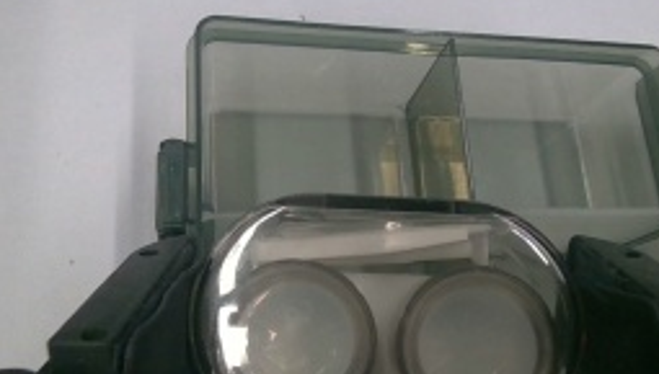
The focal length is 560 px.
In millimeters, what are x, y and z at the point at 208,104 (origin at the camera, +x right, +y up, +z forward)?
(-27, 18, 128)

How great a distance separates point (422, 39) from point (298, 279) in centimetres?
9.2

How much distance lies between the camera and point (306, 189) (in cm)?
16.8

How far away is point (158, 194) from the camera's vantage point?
5.22 inches

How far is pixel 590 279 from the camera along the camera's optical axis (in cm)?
8.4

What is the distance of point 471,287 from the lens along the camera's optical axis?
75mm

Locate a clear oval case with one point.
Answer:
(386,321)

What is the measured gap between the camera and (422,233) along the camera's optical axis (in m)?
0.079

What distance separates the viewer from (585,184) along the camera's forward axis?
0.188 meters

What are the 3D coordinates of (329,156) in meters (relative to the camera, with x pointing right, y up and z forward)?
(0.000, 0.009, 0.174)

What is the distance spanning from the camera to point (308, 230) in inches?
3.17

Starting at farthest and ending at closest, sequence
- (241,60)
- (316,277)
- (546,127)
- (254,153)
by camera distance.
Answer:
(546,127) > (254,153) > (241,60) > (316,277)

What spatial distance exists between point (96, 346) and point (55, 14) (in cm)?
14.4

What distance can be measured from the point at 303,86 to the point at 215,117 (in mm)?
29

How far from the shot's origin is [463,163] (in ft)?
0.454

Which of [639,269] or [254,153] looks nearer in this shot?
[639,269]

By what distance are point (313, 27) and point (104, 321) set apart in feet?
0.316

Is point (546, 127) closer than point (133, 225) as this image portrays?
No
